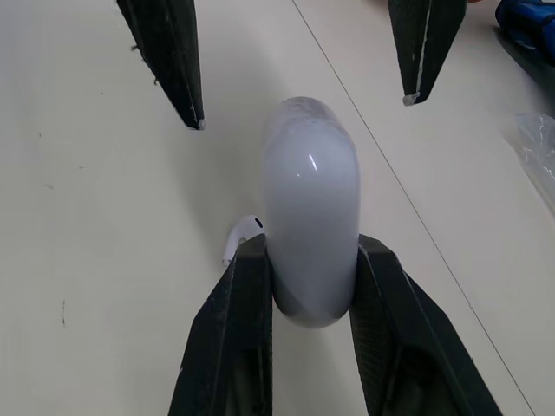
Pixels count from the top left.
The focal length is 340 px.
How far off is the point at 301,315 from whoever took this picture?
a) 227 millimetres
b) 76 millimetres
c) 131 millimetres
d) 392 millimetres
b) 76 millimetres
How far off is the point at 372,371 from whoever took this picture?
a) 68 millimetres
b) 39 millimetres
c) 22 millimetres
a) 68 millimetres
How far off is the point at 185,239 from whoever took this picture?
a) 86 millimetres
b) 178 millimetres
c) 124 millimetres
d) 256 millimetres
b) 178 millimetres
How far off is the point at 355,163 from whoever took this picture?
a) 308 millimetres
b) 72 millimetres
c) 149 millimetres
b) 72 millimetres
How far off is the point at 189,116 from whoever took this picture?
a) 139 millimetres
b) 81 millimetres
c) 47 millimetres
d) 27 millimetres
b) 81 millimetres
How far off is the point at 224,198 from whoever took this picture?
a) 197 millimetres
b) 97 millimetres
a) 197 millimetres
